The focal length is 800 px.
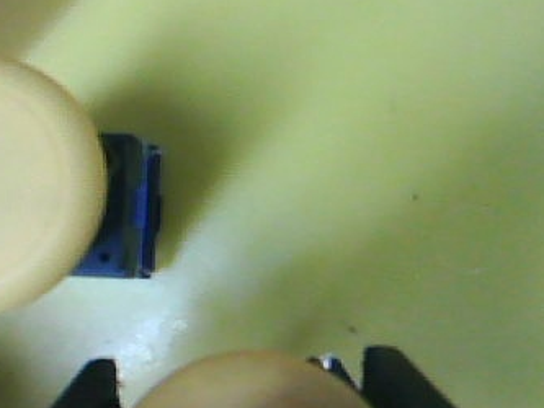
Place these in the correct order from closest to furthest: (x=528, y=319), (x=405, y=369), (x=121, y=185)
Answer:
(x=405, y=369), (x=121, y=185), (x=528, y=319)

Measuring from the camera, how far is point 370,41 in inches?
7.68

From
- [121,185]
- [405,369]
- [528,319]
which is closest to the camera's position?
[405,369]

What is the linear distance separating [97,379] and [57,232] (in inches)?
0.94

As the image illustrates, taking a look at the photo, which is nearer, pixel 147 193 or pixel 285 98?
pixel 147 193

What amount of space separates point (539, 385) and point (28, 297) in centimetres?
12.3

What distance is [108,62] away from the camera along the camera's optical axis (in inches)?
7.67

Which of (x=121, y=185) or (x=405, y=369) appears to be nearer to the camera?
(x=405, y=369)

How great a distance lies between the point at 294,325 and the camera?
0.623 ft

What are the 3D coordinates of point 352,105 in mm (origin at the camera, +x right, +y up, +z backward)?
(19, 24, -194)

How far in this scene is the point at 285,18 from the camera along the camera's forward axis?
0.642 feet

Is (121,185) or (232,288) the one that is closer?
(121,185)

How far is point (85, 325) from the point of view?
190 millimetres

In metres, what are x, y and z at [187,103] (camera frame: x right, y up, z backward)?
(-0.021, 0.024, -0.194)

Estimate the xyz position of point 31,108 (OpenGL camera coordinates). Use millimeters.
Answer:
(-35, 14, -117)

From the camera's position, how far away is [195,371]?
96 mm

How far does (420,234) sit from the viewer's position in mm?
191

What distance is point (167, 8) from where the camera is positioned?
0.196 meters

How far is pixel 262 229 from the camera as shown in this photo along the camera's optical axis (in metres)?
0.192

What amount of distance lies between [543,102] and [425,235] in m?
0.042

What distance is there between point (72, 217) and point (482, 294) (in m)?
0.109

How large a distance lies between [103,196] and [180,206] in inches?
2.84
